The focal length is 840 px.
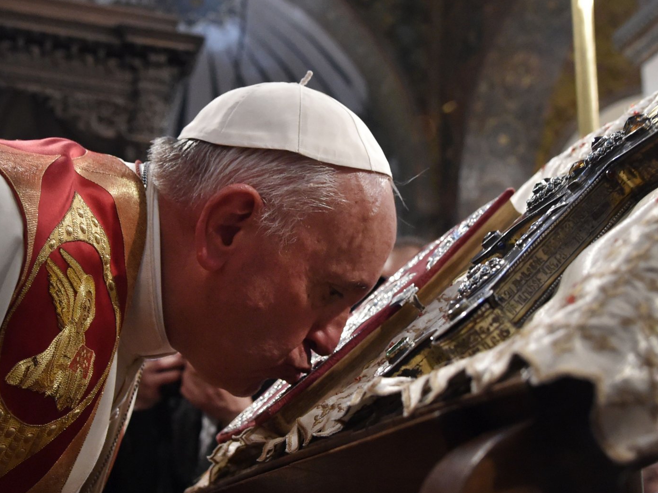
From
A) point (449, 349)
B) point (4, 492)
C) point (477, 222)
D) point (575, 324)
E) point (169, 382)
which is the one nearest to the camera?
point (575, 324)

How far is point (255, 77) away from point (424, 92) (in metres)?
3.46

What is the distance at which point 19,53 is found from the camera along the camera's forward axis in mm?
4515

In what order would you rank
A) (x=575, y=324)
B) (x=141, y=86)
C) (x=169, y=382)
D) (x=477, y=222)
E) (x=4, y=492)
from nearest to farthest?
(x=575, y=324) < (x=4, y=492) < (x=477, y=222) < (x=169, y=382) < (x=141, y=86)

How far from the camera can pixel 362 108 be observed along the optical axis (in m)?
9.72

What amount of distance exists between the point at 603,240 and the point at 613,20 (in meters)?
6.51

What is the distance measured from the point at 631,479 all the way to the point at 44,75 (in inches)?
168

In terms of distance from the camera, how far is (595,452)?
0.61 m

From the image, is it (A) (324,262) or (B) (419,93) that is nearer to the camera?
(A) (324,262)

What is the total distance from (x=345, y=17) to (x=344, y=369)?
27.3 feet

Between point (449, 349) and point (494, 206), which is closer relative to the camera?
point (449, 349)

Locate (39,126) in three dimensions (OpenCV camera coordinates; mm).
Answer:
(-1733, -722, 4999)

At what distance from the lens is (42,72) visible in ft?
14.7

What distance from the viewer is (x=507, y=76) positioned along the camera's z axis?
26.2 ft

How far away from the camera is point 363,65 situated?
9301 millimetres

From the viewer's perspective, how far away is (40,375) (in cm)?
109

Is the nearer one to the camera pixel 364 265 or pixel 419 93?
pixel 364 265

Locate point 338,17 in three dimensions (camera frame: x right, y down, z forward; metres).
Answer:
(0.10, -2.53, 9.18)

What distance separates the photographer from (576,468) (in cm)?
61

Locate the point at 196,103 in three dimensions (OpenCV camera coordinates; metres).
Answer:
(-1.95, -2.11, 12.28)

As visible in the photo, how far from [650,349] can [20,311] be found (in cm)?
79

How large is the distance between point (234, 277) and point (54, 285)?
0.30 meters

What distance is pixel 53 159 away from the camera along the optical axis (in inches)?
47.6
